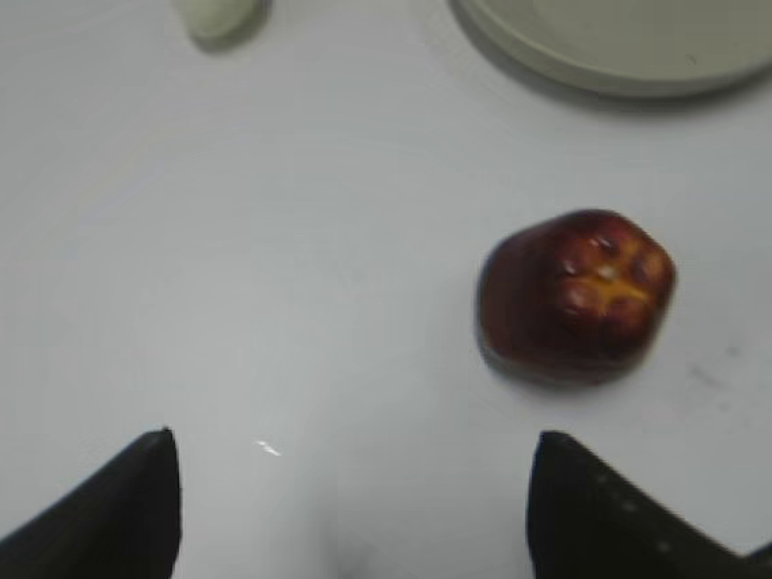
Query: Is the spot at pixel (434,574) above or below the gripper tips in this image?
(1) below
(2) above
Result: (1) below
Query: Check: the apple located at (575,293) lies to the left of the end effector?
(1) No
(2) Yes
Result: (1) No
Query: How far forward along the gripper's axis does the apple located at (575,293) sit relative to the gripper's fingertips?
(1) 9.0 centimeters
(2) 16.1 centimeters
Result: (1) 9.0 centimeters
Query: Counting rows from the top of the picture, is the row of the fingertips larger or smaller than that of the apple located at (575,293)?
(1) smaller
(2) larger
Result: (2) larger
